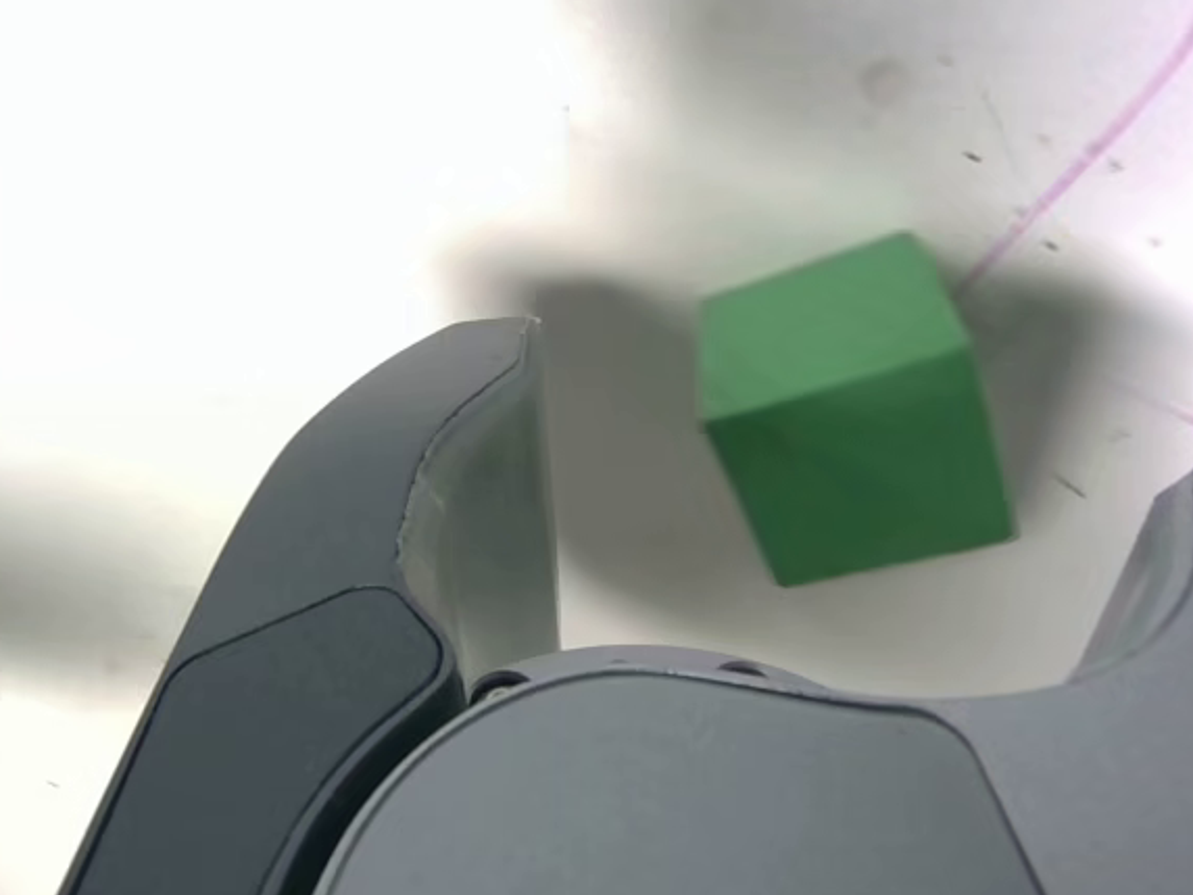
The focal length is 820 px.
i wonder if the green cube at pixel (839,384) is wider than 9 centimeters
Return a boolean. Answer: false
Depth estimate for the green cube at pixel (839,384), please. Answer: 120 millimeters
